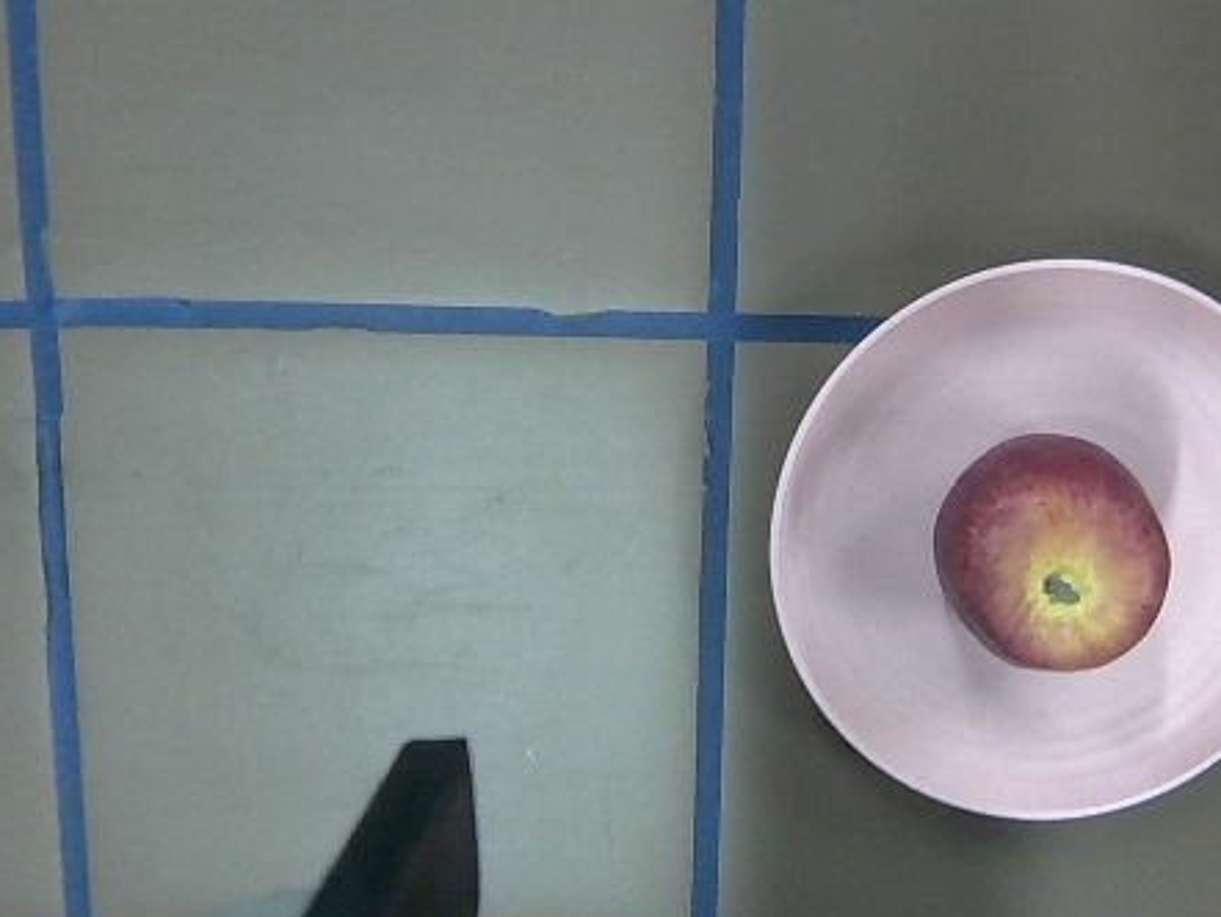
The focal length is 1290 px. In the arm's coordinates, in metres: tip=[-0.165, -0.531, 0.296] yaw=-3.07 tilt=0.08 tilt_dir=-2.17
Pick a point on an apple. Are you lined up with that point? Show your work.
Apple: at (1053, 559)
Where the gripper would land: (777, 443)
Gap right in the picture ≈ 0.082 m
Gap up in the picture ≈ -0.029 m
Picture right, in the arm's axes = (cos(yaw), sin(yaw)) = (cos(-3.07), sin(-3.07)) = (-0.997, -0.072)
Picture up, in the arm's axes = (-sin(yaw), cos(yaw)) = (0.072, -0.997)
Move = gap right × picture right + gap up × picture up = 0.082 × (-0.997, -0.072) + (-0.029) × (0.072, -0.997) = (-0.084, 0.023) m
Goal = tip + move = (-0.165, -0.531) + (-0.084, 0.023) = (-0.249, -0.508) m
Distance to move = √((-0.084)² + 0.023²) = 0.087 m
Lined up (within 0.02 m)? 0.087 ≥ 0.02, so no
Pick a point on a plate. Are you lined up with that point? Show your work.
Plate: at (1114, 354)
Where the gripper would land: (777, 443)
Gap right in the picture ≈ 0.117 m
Gap up in the picture ≈ 0.030 m
Picture right, in the arm's axes = (cos(yaw), sin(yaw)) = (cos(-3.07), sin(-3.07)) = (-0.997, -0.072)
Picture up, in the arm's axes = (-sin(yaw), cos(yaw)) = (0.072, -0.997)
Move = gap right × picture right + gap up × picture up = 0.117 × (-0.997, -0.072) + 0.030 × (0.072, -0.997) = (-0.114, -0.038) m
Goal = tip + move = (-0.165, -0.531) + (-0.114, -0.038) = (-0.279, -0.569) m
Distance to move = √((-0.114)² + (-0.038)²) = 0.120 m
Lined up (within 0.02 m)? 0.120 ≥ 0.02, so no
